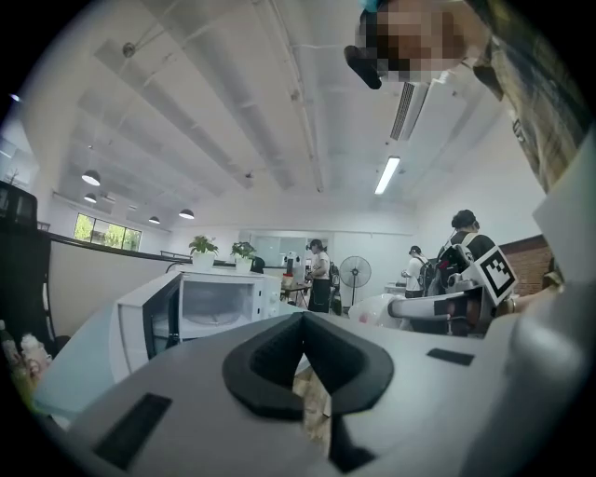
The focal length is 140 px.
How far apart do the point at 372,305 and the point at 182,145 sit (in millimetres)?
4502

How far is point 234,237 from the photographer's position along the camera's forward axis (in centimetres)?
454.7

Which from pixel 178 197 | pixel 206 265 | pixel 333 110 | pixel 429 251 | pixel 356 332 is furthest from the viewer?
pixel 178 197

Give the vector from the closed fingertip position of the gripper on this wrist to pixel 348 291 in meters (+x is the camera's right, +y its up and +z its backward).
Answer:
(1.238, -1.265, -3.217)

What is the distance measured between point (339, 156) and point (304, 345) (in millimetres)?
3397

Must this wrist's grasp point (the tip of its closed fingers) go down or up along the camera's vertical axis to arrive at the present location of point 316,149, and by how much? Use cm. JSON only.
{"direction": "up", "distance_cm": 182.9}

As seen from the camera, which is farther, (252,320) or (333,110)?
(333,110)

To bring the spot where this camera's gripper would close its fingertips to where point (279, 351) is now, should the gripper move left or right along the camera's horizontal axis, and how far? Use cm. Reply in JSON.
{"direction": "left", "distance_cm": 2.0}

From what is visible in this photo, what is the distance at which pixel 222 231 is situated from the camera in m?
4.645

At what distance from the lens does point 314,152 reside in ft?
8.470

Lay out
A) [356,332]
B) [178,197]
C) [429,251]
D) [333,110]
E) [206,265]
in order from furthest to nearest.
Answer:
[178,197], [429,251], [333,110], [206,265], [356,332]

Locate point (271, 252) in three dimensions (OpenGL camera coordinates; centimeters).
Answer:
(-95.8, -47.5, -474.0)

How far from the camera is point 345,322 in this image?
89 millimetres

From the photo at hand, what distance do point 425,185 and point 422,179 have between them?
195 mm

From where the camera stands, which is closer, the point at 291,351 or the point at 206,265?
the point at 291,351

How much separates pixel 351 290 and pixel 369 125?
357.1 centimetres

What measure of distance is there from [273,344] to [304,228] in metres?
4.006

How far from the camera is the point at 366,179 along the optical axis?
131.93 inches

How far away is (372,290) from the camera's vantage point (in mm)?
3269

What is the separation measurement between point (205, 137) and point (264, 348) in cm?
402.9

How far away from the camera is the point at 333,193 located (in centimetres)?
404.9

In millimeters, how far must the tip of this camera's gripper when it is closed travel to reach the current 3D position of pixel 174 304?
433

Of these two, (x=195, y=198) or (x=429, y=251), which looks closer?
(x=429, y=251)

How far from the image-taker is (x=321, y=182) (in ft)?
11.696

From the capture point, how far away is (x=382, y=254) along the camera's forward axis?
11.275ft

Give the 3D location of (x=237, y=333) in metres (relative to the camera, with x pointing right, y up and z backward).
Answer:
(-0.036, -0.056, -0.070)

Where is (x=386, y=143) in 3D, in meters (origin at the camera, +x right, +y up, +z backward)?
(1.679, 1.869, -2.159)
